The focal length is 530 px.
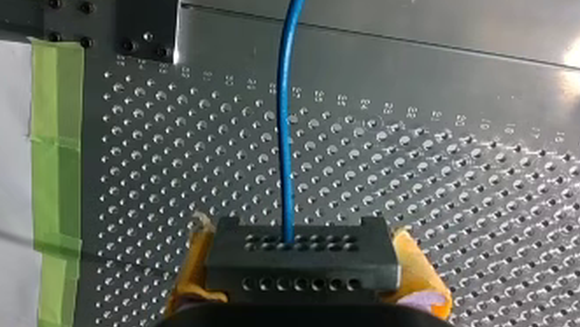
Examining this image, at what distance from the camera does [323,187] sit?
18.75 inches

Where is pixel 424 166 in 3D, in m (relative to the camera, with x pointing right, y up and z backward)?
(0.118, -0.003, -0.459)

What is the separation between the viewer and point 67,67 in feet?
1.585

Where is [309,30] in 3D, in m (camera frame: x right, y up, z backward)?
(0.016, 0.110, -0.440)

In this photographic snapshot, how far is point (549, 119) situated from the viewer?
42.9 centimetres

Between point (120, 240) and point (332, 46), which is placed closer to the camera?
point (332, 46)

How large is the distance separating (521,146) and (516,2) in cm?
11.5

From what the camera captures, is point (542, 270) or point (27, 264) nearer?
point (542, 270)

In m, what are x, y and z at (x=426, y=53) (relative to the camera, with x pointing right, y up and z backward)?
(0.111, 0.089, -0.430)

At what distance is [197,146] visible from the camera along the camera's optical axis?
19.09 inches

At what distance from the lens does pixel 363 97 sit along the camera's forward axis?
448mm

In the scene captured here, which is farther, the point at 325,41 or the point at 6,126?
the point at 6,126

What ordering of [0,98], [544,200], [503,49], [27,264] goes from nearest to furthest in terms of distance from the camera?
1. [503,49]
2. [544,200]
3. [0,98]
4. [27,264]

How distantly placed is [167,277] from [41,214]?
0.463ft

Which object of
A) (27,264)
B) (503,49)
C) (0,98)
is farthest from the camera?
(27,264)

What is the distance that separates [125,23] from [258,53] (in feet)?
0.388

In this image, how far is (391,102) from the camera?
446mm

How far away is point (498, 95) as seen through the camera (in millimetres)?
431

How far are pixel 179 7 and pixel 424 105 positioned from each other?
0.223 m

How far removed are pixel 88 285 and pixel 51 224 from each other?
0.241ft

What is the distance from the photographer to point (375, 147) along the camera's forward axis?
0.458 m

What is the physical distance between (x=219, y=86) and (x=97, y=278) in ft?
0.799

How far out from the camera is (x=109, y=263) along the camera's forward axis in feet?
1.754
